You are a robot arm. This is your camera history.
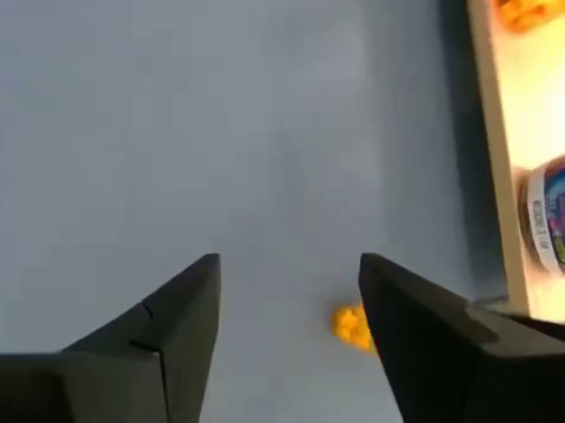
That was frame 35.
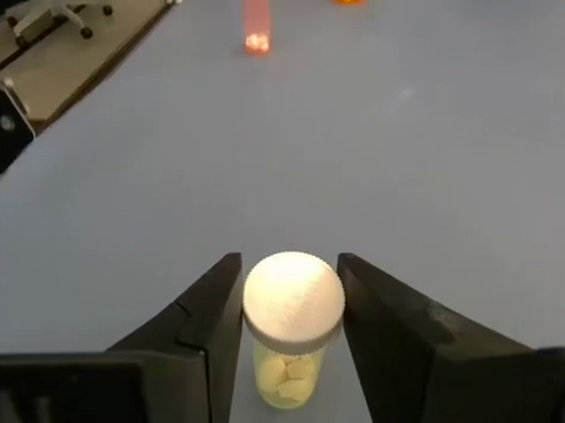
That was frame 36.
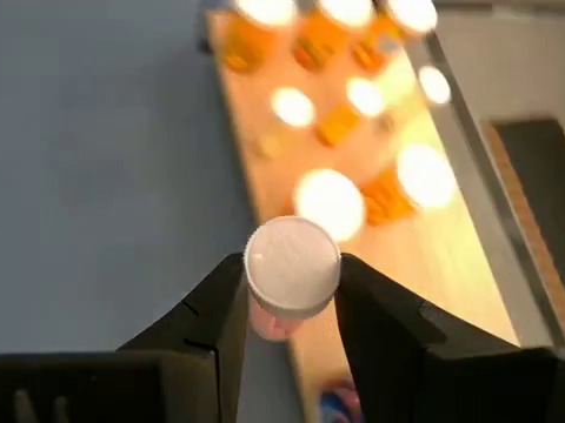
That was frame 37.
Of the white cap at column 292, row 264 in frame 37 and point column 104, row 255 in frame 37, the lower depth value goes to the white cap at column 292, row 264 in frame 37.
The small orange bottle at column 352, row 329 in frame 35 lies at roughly 8.4 in from the camera.
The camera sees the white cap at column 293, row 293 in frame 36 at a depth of 3.8 in.
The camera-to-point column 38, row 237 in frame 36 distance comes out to 7.6 in.
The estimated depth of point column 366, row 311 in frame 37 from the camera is 3.3 in.
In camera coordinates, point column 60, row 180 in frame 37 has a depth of 11.5 in.
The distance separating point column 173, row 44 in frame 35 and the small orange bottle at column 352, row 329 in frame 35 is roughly 7.3 in.
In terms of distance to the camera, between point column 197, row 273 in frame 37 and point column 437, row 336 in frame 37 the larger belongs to point column 197, row 273 in frame 37.
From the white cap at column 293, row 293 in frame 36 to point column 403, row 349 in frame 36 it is 1.2 in.
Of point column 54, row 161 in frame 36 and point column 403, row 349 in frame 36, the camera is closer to point column 403, row 349 in frame 36.
